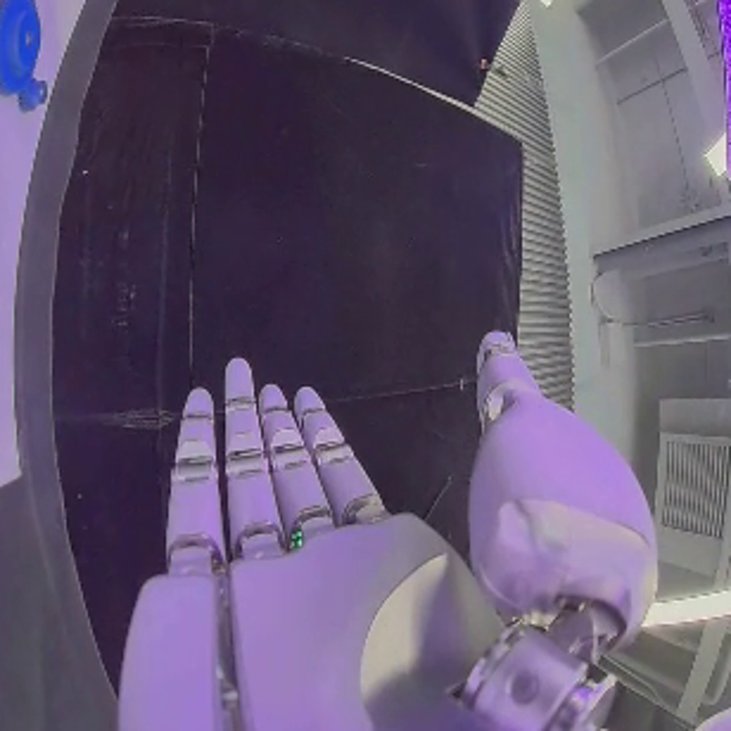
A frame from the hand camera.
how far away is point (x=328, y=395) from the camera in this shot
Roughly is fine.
32 inches.
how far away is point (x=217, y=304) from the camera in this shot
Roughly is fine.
27 inches.
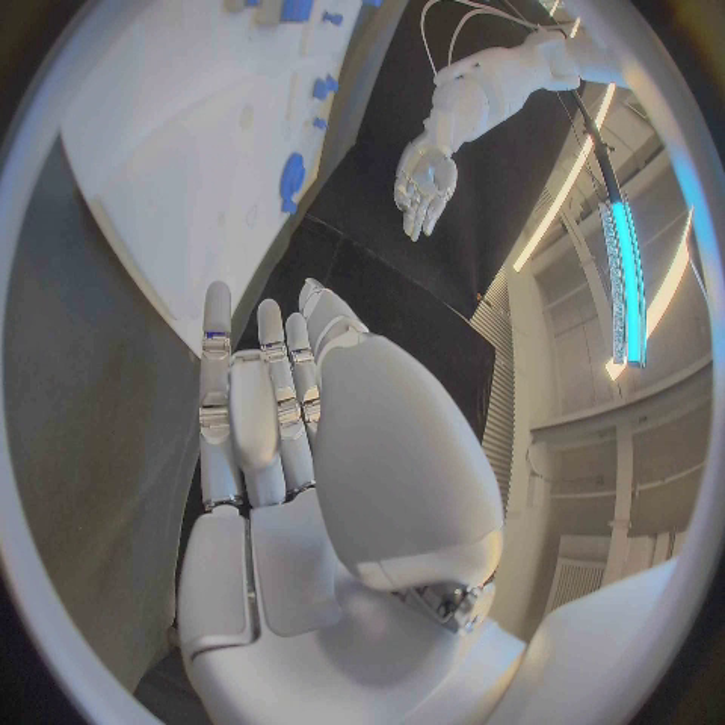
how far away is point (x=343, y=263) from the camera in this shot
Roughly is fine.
36 inches.
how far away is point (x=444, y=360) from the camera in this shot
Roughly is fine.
42 inches.
